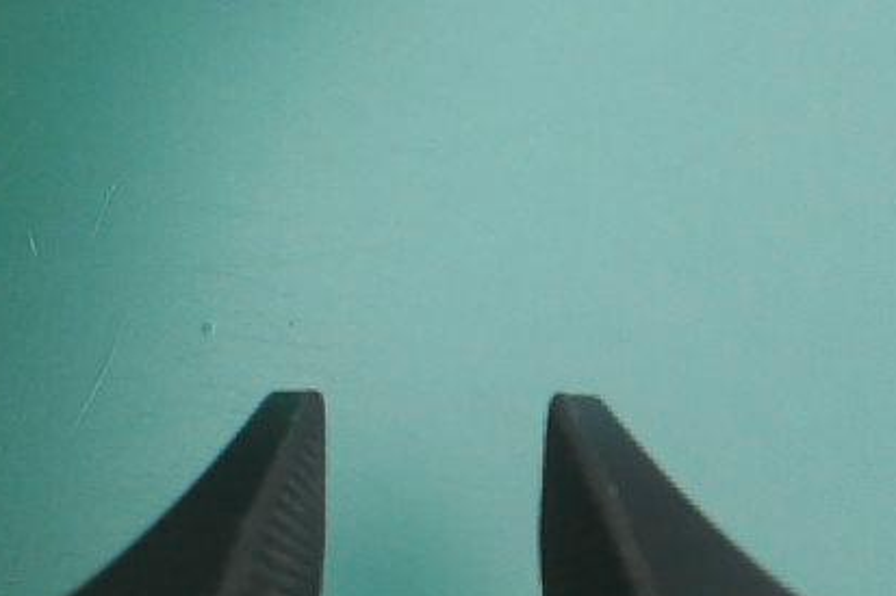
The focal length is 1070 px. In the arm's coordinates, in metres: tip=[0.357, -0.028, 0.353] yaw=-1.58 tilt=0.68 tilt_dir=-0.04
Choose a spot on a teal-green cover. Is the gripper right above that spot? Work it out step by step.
Teal-green cover: at (441, 74)
Going straight down, the gripper lands at: (395, 518)
Error right in the image ≈ 0.013 m
Error up in the image ≈ 0.172 m
Image right, in the arm's axes = (cos(yaw), sin(yaw)) = (cos(-1.58), sin(-1.58)) = (-0.009, -1.000)
Image up, in the arm's axes = (-sin(yaw), cos(yaw)) = (1.000, -0.009)
Move = error right · image right + error up · image up = 0.013 · (-0.009, -1.000) + 0.172 · (1.000, -0.009) = (0.172, -0.015) m
Target = tip + move = (0.357, -0.028) + (0.172, -0.015) = (0.529, -0.043) m
Length of the move = √(0.172² + (-0.015)²) = 0.173 m
Lined up (within 0.02 m)? 0.173 ≥ 0.02, so no
